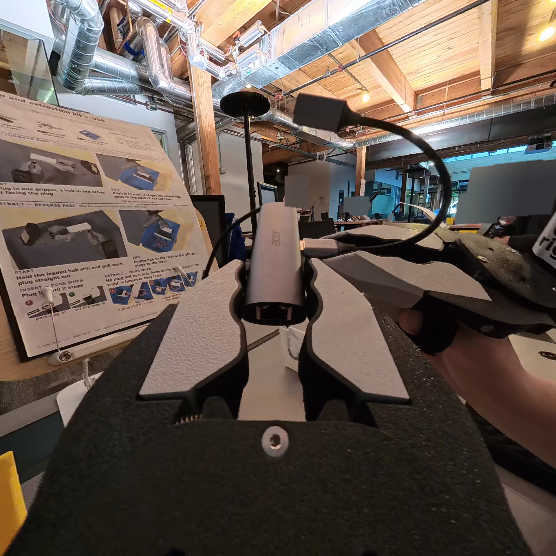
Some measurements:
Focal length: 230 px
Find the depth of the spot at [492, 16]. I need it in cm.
265 cm
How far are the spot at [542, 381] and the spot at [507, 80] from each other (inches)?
262 in
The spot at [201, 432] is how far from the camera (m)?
0.05 m
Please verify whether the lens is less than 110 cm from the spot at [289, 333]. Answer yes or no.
Yes
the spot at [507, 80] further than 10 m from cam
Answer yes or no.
No
